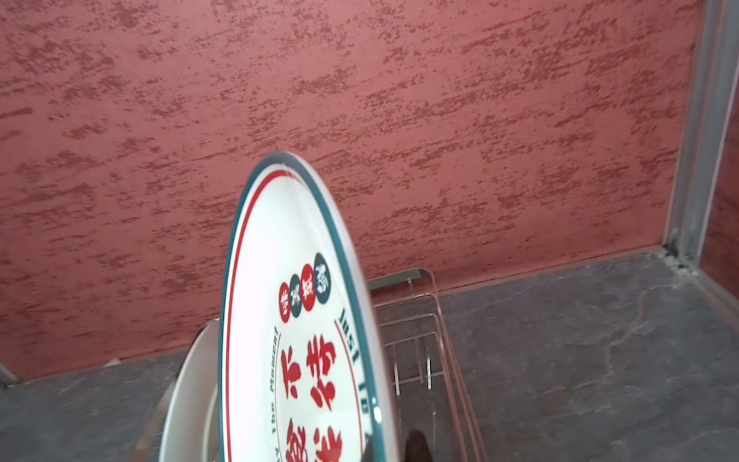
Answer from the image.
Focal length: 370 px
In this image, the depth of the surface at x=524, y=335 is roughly 0.461 m.
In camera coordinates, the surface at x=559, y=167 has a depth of 0.500 m.
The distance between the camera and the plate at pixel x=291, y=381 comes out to 0.173 m.
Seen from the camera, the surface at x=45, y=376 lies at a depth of 0.731 m.
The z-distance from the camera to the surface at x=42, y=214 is 0.558 m.
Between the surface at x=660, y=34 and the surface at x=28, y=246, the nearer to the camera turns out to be the surface at x=660, y=34.
